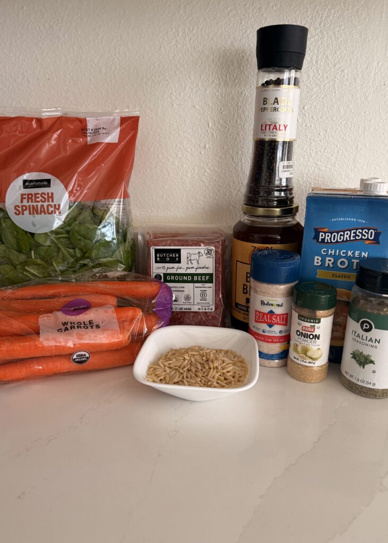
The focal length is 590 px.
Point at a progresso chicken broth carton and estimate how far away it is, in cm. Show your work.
Location: (341, 246)
Endpoints: (329, 360), (349, 190)
Apparent size = √((349 − 329)² + (360 − 190)²) = 171 px
Actual size ≈ 18.0 cm
Distance from the camera = focal length × actual size ÷ apparent size = 590 × 18.0 ÷ 171 = 62.1 cm
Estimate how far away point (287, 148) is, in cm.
66.0
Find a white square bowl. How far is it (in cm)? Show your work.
Location: (203, 340)
Endpoints: (136, 358), (258, 356)
Apparent size = √((258 − 136)² + (358 − 356)²) = 122 px
Actual size ≈ 13.5 cm
Distance from the camera = focal length × actual size ÷ apparent size = 590 × 13.5 ÷ 122 = 65.3 cm
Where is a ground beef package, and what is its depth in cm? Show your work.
Location: (189, 270)
Endpoints: (163, 226), (223, 325)
Apparent size = √((223 − 163)² + (325 − 226)²) = 116 px
Actual size ≈ 13.9 cm
Distance from the camera = focal length × actual size ÷ apparent size = 590 × 13.9 ÷ 116 = 70.7 cm
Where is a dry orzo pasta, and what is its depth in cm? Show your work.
Location: (199, 368)
Endpoints: (148, 368), (247, 368)
Apparent size = 247 − 148 = 99 px
Actual size ≈ 10.3 cm
Distance from the camera = focal length × actual size ÷ apparent size = 590 × 10.3 ÷ 99 = 61.4 cm
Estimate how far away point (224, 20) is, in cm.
67.5
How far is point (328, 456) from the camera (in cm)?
53.6
